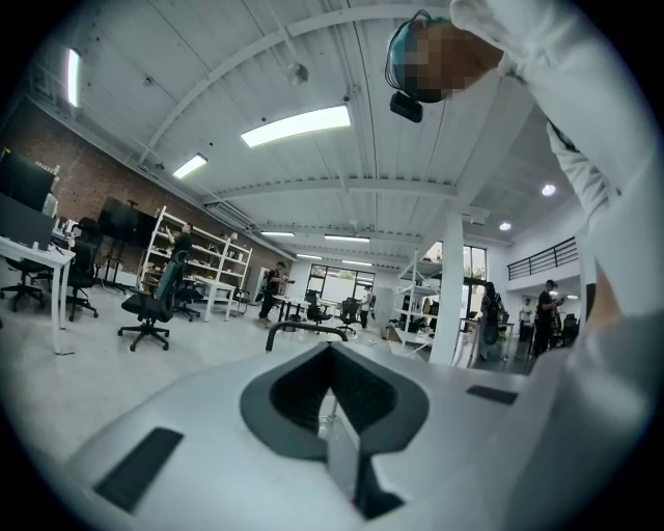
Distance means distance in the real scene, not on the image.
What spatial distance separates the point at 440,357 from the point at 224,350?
294.2cm

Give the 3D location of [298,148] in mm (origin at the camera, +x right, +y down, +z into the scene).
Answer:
(-468, -1628, 1849)

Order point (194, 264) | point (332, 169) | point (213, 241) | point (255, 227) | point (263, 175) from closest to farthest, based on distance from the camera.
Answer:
point (332, 169)
point (263, 175)
point (194, 264)
point (213, 241)
point (255, 227)

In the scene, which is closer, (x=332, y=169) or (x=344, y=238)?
(x=332, y=169)

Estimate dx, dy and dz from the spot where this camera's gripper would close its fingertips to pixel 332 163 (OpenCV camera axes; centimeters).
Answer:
(-0.3, -154.9, 192.6)

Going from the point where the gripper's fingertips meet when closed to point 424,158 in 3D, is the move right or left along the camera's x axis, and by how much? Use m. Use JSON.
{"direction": "right", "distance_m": 1.145}

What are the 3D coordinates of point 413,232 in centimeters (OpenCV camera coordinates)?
(197.8, -81.8, 353.2)

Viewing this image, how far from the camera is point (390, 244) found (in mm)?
4249

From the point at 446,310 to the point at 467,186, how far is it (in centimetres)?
166.9

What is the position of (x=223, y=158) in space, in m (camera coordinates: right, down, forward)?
(-1.858, -1.857, 2.053)

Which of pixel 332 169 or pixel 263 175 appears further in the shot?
pixel 263 175

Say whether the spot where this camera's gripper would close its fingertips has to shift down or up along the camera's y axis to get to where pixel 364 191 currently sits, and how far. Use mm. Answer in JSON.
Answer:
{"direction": "up", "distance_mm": 1205}

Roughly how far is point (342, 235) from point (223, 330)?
332.3cm

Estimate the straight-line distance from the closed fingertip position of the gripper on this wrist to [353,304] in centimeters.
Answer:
454.5

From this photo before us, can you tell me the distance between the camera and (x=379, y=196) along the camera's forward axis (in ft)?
8.388

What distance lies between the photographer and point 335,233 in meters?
4.172

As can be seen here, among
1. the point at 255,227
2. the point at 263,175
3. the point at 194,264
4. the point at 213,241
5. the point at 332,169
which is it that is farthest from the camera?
the point at 255,227

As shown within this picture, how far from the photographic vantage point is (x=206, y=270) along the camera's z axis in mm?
3685

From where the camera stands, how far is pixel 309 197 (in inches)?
117.98

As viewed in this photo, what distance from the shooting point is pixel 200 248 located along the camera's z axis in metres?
3.313

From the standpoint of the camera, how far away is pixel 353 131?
1.459 meters

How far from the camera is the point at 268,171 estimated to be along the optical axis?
2.380 m

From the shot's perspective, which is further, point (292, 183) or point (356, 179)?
point (292, 183)

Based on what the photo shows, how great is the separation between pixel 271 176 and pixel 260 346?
2.932 metres

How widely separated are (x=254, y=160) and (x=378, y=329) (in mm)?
5392

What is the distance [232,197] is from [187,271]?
2.239m

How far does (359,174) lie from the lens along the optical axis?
2.147 meters
